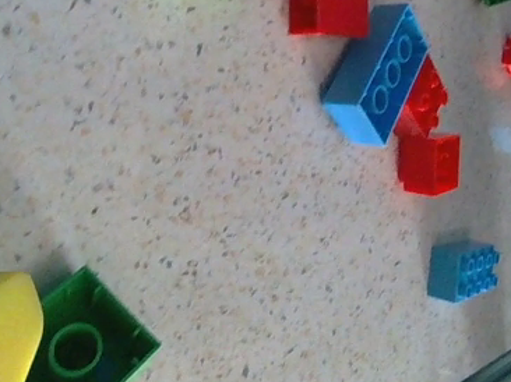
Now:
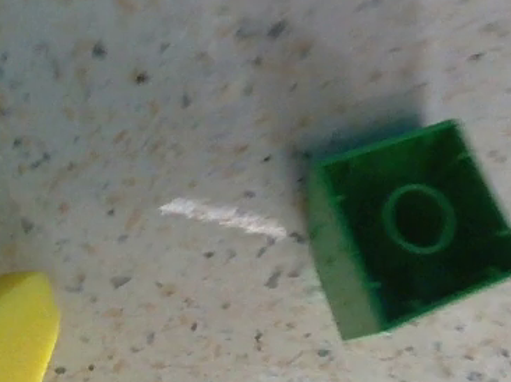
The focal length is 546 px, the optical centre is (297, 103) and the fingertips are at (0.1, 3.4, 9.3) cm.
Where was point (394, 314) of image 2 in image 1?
out of view
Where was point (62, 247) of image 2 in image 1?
out of view
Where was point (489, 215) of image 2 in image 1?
[126, 323]
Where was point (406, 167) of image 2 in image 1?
[62, 315]
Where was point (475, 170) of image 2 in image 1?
[110, 295]
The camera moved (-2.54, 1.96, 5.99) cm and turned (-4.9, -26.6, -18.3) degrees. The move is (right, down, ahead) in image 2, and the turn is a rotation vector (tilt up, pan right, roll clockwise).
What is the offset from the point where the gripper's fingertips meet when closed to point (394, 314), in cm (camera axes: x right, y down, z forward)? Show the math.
Match in image 1: out of view, so can't triangulate
Estimated depth ~ 9.4 cm
Right of the camera = (x - centre x) * depth / focal length = (394 - 297) * 9.4 / 546 = 1.7 cm
Down from the camera = (y - centre y) * depth / focal length = (314 - 103) * 9.4 / 546 = 3.6 cm
Offset = (right, down, depth) - fingertips = (1.7, 3.6, 9.4) - (0.1, 3.4, 9.3) = (1.6, 0.2, 0.1) cm
Between the fingers? yes
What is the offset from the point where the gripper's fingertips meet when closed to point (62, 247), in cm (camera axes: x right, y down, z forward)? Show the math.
Match in image 1: out of view, so can't triangulate
Estimated depth ~ 9.7 cm
Right of the camera = (x - centre x) * depth / focal length = (62 - 297) * 9.7 / 546 = -4.2 cm
Down from the camera = (y - centre y) * depth / focal length = (247 - 103) * 9.7 / 546 = 2.6 cm
Offset = (right, down, depth) - fingertips = (-4.2, 2.6, 9.7) - (0.1, 3.4, 9.3) = (-4.3, -0.8, 0.4) cm
Between the fingers? maybe
